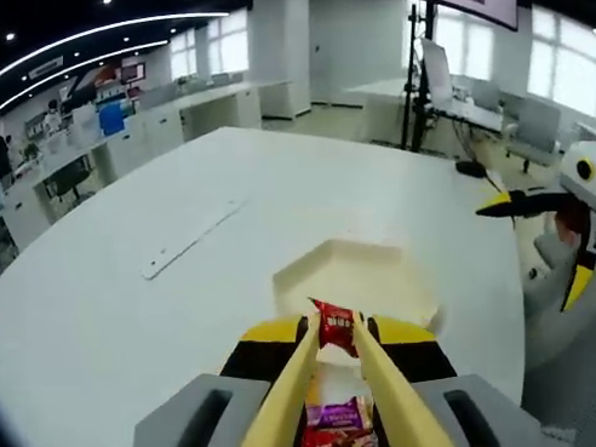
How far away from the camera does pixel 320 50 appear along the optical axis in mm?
3970

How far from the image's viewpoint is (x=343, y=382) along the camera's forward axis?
24.5 cm

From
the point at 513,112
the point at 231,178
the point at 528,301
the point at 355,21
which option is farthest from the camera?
the point at 355,21

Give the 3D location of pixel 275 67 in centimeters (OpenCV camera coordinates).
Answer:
(-44.8, -254.0, 364.3)

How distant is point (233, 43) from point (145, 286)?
5787mm

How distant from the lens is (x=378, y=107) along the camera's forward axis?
7.088ft

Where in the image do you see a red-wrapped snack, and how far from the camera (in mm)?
[337, 330], 119 mm

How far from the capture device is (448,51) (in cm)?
289.2

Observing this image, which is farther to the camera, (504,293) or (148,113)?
(148,113)

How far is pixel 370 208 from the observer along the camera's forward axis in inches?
20.12

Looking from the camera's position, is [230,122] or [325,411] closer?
[325,411]

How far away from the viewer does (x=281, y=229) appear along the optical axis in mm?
484

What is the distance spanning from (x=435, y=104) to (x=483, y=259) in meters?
0.576

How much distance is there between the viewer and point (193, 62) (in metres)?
4.975

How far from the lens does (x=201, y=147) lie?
3.129 feet

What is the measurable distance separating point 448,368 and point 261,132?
1069 mm

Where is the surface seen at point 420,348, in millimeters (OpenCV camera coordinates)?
(40, 44, 73)

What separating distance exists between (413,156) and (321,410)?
728 mm
